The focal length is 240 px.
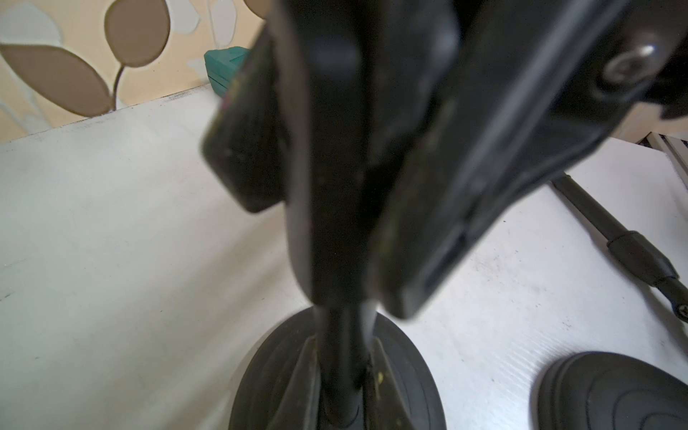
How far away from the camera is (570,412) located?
0.428 ft

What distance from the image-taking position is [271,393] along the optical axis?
0.129 meters

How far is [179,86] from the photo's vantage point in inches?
16.78

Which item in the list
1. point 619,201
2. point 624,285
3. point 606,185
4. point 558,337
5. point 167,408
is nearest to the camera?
point 167,408

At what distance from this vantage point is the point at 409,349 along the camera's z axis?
15.4cm

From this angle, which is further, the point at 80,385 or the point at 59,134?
the point at 59,134

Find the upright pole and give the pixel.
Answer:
(345,351)

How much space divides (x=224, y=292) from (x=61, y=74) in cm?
37.9

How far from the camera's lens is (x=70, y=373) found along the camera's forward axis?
0.450 feet

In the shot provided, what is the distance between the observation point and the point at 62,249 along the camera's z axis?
0.191 metres

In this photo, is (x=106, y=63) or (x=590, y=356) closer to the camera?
(x=590, y=356)

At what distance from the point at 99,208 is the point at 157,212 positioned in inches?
2.11

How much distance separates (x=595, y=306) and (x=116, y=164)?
1.557 feet

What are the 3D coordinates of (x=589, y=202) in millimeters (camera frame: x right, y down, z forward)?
(259, -12, 251)

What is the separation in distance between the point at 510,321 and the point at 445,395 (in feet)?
0.247

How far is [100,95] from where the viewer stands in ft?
1.133

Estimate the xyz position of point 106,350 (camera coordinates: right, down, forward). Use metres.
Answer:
(-0.145, 0.077, 0.146)

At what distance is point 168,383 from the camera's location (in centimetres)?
13.7
